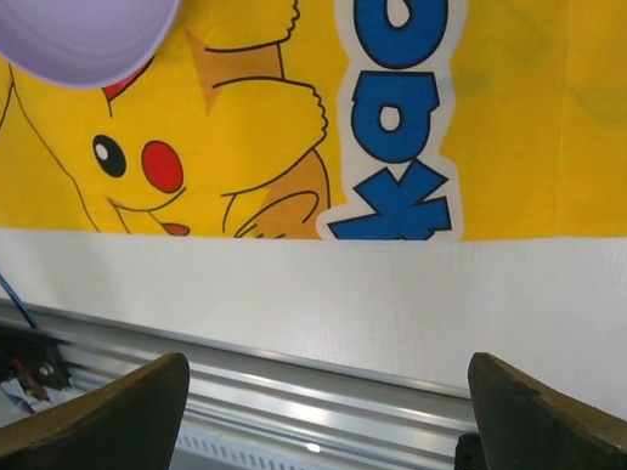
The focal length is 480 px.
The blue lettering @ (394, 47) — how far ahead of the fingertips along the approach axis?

The axial distance from the jaws to the blue lettering @ (394, 47) is 15.2 cm.

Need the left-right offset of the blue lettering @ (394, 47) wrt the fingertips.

Laterally, the blue lettering @ (394, 47) lies away from the gripper tips by 3.0 cm to the right.

